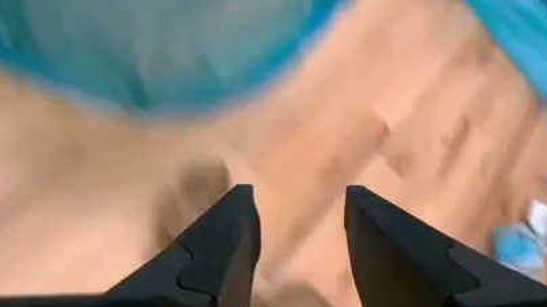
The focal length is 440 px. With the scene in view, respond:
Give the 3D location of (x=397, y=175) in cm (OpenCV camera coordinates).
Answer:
(12.1, 2.1, 43.6)

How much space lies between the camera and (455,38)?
20.65 inches

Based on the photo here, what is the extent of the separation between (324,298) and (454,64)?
0.313 meters

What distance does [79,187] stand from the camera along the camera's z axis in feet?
1.058

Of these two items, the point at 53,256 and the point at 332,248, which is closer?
the point at 53,256

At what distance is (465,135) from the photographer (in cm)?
48.5

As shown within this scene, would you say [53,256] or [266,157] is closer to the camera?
[53,256]

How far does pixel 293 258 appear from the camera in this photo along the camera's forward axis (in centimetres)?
37.2

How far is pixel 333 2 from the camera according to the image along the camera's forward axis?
24.3 centimetres

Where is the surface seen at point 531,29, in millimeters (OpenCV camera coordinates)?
(322, -156, 544)

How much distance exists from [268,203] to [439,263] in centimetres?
31.1

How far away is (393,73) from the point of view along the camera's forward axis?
0.470 meters

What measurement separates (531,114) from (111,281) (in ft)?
1.656

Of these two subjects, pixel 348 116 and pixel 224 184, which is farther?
pixel 348 116

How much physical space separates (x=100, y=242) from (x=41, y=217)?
0.045m

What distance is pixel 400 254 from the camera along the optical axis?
7.5 centimetres

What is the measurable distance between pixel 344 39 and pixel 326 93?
7.0 cm

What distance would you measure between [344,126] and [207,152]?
0.458 ft

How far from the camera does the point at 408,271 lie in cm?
7.2

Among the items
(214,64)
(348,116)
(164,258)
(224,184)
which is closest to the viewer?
(164,258)

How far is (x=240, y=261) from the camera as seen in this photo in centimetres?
7.9

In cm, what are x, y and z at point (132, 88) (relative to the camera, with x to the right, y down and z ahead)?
(-6.4, -2.9, 19.5)

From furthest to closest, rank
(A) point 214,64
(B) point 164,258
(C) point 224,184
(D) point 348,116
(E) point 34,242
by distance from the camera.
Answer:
(D) point 348,116 → (C) point 224,184 → (E) point 34,242 → (A) point 214,64 → (B) point 164,258
